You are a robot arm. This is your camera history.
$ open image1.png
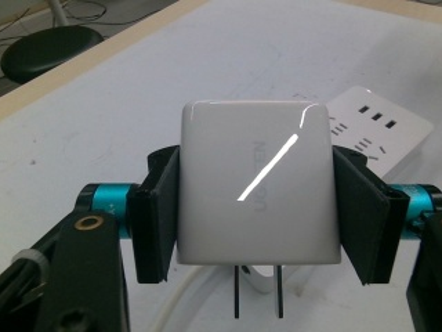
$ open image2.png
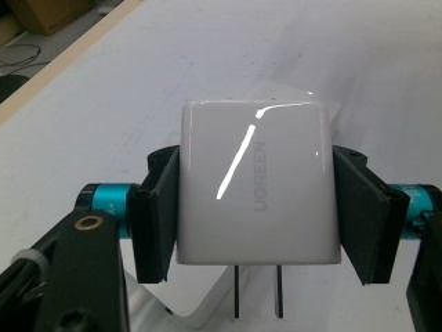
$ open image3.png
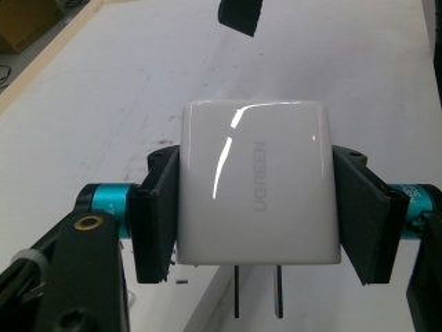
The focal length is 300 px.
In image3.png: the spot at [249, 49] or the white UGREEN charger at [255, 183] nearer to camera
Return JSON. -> {"value": "white UGREEN charger at [255, 183]"}
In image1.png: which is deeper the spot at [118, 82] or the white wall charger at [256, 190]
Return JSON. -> {"value": "spot at [118, 82]"}
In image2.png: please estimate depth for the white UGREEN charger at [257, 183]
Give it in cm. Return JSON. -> {"value_cm": 9.0}
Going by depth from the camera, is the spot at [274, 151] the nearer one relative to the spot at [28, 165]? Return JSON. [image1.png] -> {"value": true}
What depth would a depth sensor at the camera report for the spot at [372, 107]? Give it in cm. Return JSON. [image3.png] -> {"value_cm": 26.1}
